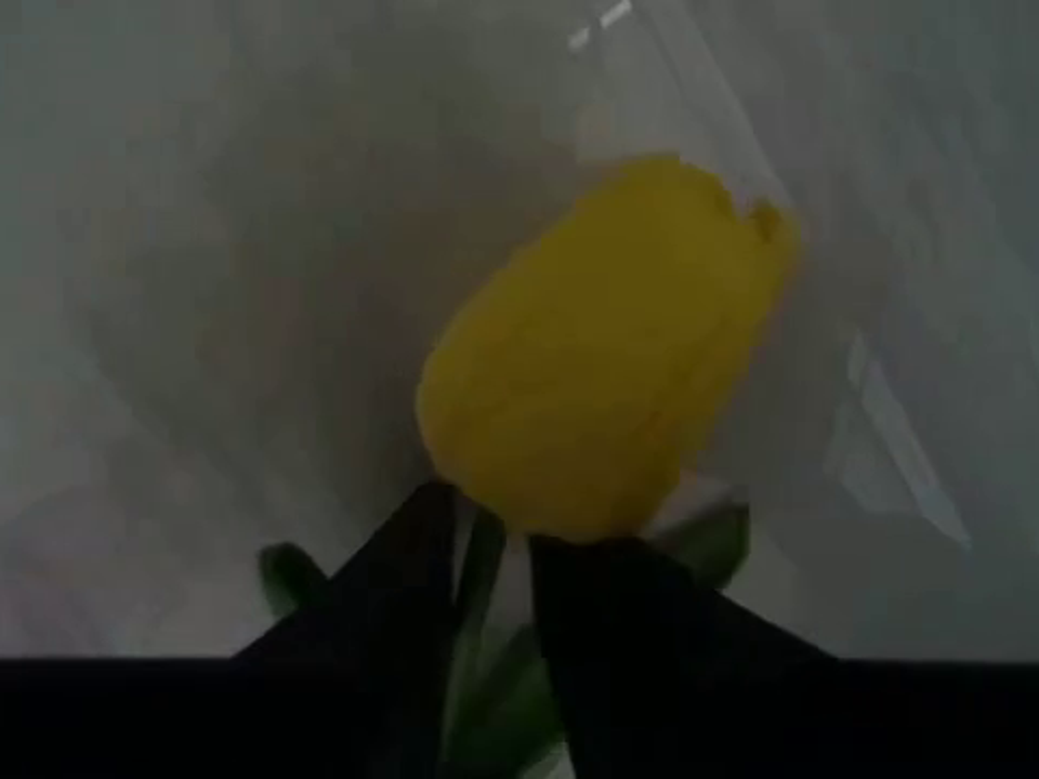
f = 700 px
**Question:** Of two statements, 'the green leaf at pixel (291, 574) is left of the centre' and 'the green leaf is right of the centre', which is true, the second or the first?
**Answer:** the first

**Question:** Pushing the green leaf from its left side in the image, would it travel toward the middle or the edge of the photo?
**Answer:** the middle

